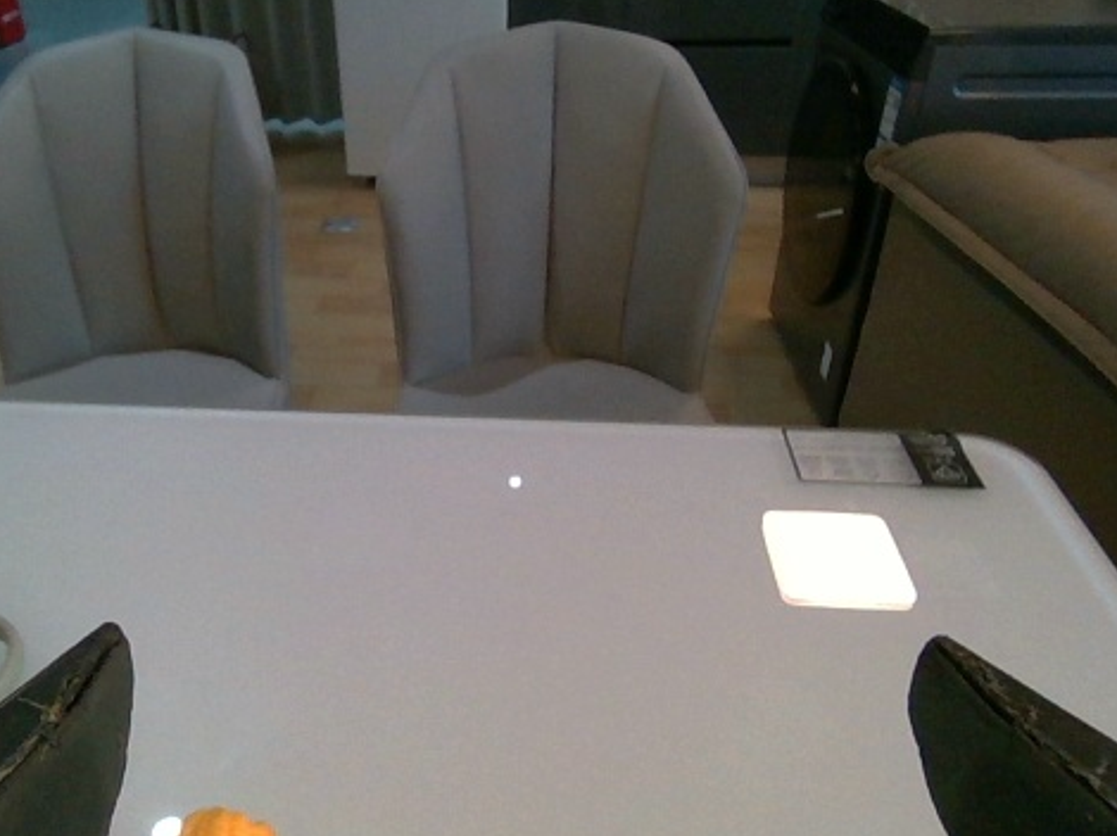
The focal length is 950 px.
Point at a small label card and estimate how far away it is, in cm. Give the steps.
Location: (825, 454)
Edges: (791, 452), (967, 460)
Size in the image = √((967 - 791)² + (460 - 452)²) = 176 px
Actual size ≈ 13.8 cm
Depth = focal length · actual size / size in the image = 950 · 13.8 / 176 = 74.5 cm
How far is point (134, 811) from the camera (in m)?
0.477
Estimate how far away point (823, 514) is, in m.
0.695
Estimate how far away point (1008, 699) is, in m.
0.087
